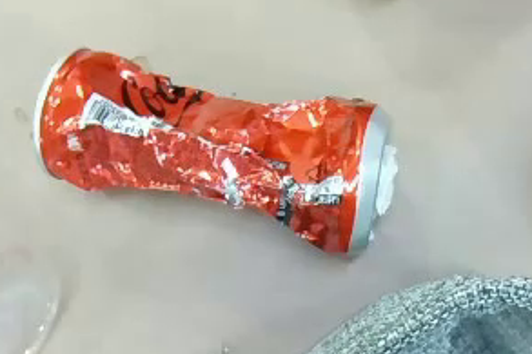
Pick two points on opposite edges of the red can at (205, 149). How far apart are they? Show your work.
Actual span: about 12.6 cm
Edges: (34, 118), (391, 184)
Apparent span = sqrt((391 - 34)^2 + (184 - 118)^2) = 363 px
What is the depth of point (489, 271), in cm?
24.0
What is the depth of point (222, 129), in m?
0.22
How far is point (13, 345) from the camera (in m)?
0.27
